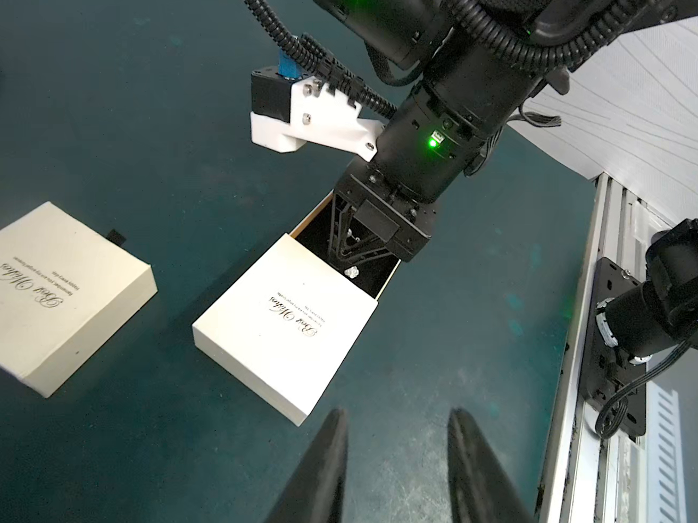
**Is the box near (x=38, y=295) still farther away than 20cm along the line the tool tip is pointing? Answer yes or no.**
No

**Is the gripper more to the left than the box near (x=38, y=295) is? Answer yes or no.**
No

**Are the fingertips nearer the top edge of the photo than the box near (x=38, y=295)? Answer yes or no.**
No

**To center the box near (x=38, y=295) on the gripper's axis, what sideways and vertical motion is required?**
Left: 20.5cm, then down: 3.5cm

